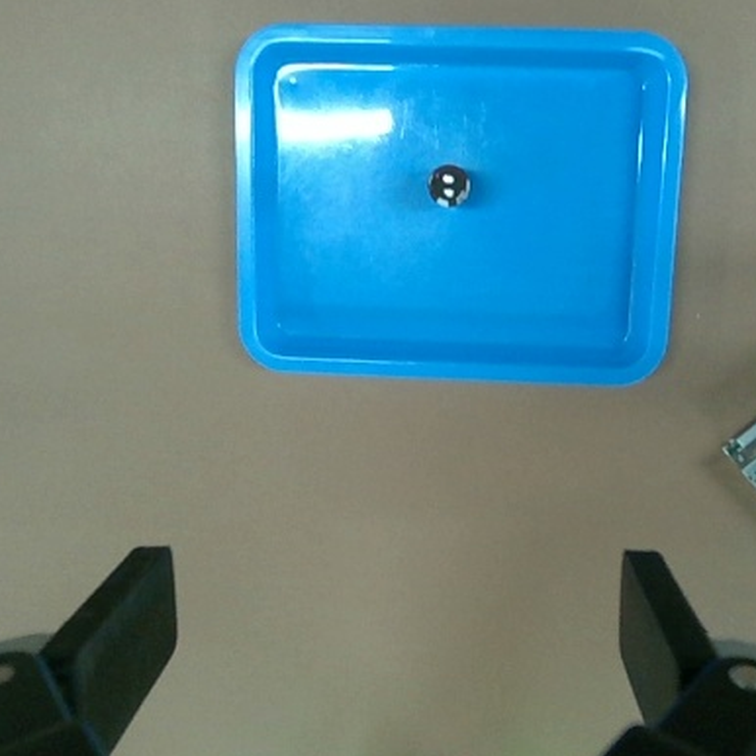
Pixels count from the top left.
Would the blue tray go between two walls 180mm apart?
No
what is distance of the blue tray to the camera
609mm
